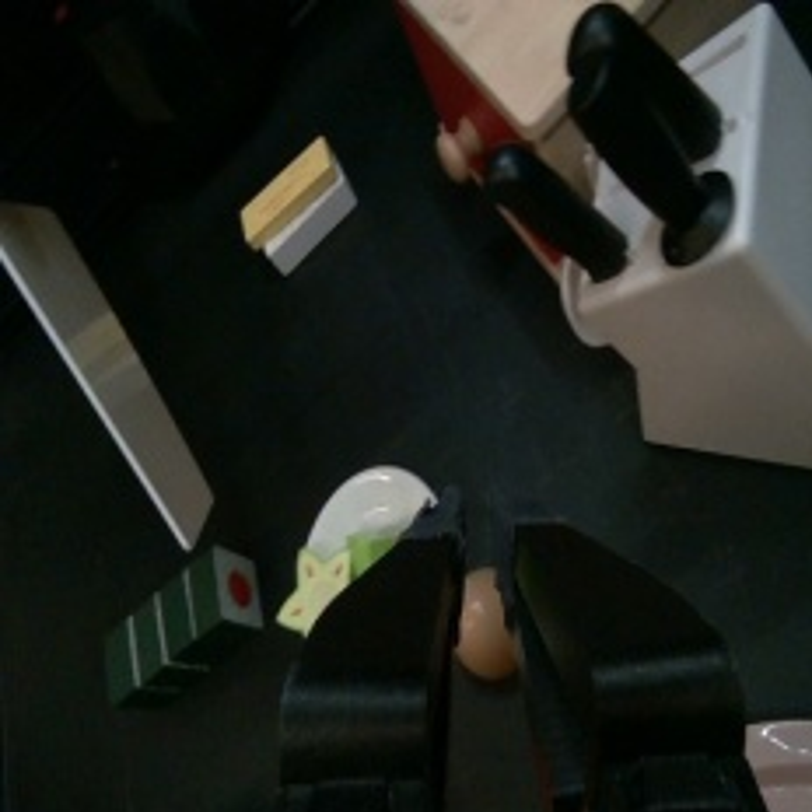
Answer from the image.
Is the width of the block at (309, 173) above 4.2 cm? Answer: No
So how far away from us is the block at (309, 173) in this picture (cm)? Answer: 39.3 cm
